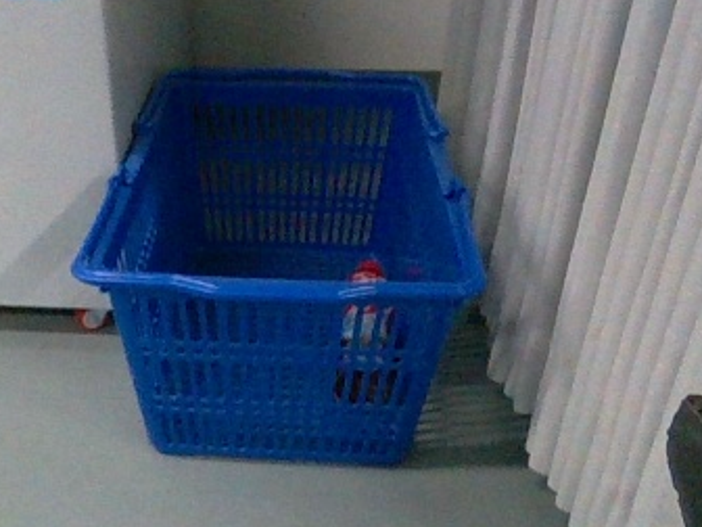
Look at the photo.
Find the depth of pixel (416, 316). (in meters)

0.682 meters

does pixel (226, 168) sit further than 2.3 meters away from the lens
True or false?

False

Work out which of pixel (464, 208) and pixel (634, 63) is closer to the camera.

Pixel (634, 63)

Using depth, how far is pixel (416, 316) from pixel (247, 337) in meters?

0.145 meters

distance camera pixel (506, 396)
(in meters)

0.890 meters

